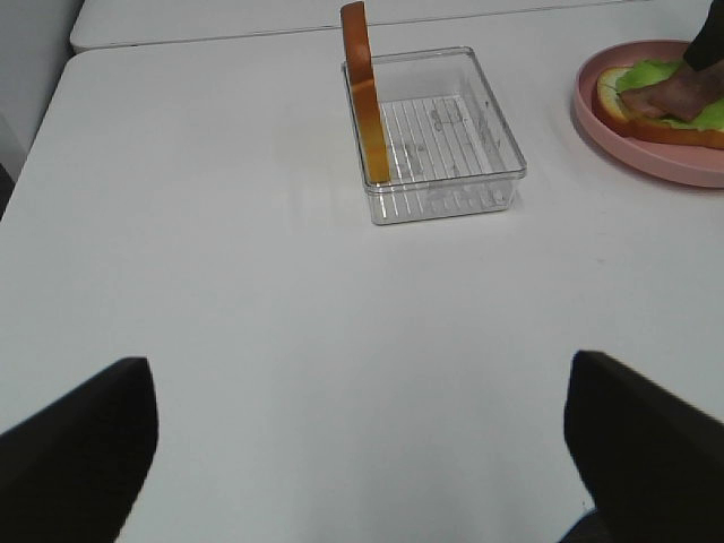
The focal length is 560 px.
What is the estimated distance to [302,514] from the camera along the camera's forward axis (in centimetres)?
33.5

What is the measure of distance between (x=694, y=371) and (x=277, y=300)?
0.987 ft

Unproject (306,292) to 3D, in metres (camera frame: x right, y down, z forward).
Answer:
(-0.043, 0.036, 0.441)

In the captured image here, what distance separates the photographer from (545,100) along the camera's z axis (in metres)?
0.59

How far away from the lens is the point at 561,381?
384 millimetres

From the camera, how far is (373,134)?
472 mm

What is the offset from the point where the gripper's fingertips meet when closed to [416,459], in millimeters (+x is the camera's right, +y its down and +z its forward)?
(36, 102, 232)

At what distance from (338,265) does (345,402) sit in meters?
0.12

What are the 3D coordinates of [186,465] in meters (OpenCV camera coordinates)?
(-0.110, 0.139, 0.356)

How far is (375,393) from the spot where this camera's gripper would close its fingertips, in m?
0.27

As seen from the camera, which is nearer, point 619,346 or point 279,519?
point 279,519

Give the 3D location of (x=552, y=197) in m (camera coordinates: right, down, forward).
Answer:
(0.172, -0.044, 0.500)

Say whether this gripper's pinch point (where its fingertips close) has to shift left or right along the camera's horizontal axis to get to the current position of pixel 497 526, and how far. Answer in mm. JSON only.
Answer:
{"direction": "right", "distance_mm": 80}

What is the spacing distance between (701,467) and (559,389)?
1.054ft

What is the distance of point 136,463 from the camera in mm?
110

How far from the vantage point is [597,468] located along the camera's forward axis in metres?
0.11

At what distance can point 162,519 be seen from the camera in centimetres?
33.6

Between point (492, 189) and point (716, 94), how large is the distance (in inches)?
9.16

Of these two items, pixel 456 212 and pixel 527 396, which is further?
pixel 456 212

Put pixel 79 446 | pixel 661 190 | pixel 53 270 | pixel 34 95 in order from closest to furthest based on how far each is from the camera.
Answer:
1. pixel 79 446
2. pixel 53 270
3. pixel 661 190
4. pixel 34 95

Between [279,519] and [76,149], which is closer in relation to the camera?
[279,519]

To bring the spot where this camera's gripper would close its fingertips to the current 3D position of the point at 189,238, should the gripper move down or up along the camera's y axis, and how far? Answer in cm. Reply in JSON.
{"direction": "up", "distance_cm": 3.9}

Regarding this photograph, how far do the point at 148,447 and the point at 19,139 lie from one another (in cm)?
56.3

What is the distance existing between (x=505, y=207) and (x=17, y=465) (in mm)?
452

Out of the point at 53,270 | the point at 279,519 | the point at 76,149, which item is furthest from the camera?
the point at 76,149

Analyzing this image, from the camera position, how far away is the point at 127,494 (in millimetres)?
107

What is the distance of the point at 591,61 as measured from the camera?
1.914 ft
